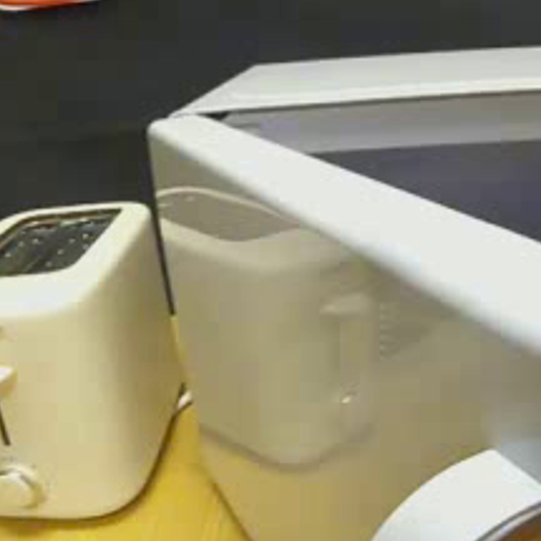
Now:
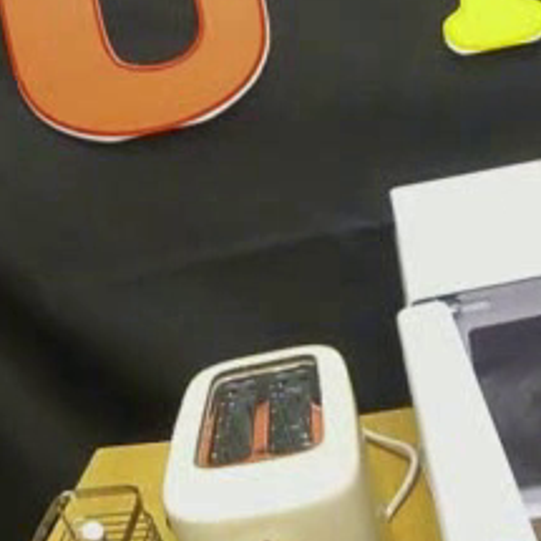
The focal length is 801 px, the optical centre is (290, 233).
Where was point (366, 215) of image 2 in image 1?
hidden
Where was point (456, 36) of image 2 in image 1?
out of view
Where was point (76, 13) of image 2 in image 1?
out of view
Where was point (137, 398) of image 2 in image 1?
out of view
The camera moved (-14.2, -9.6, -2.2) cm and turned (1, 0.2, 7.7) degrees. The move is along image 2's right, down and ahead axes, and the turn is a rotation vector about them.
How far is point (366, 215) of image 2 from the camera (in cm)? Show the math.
In image 1: hidden, so can't triangulate
Depth ≈ 80.9 cm
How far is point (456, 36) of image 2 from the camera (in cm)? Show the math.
In image 1: out of view, so can't triangulate
Depth ≈ 77.9 cm
